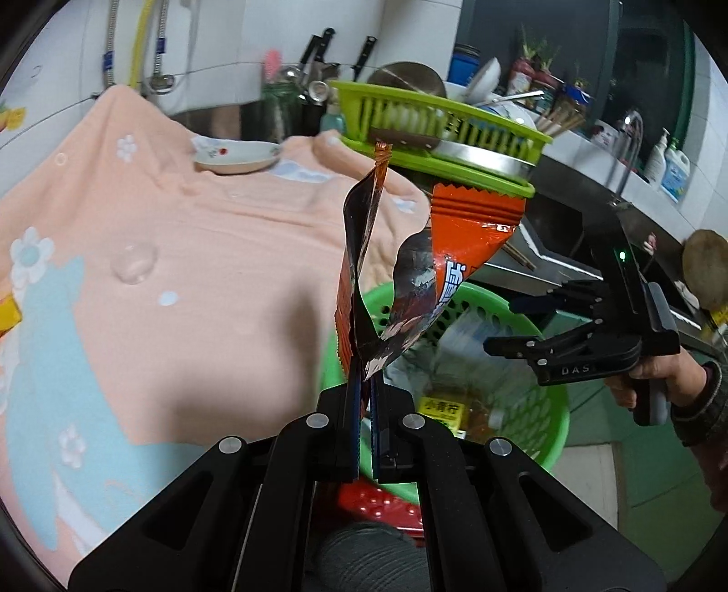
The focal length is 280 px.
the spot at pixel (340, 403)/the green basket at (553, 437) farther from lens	The green basket at (553, 437).
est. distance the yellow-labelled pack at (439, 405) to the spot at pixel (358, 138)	45.6 centimeters.
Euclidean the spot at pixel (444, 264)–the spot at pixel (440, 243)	0.8 centimeters.
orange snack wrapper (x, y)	(460, 255)
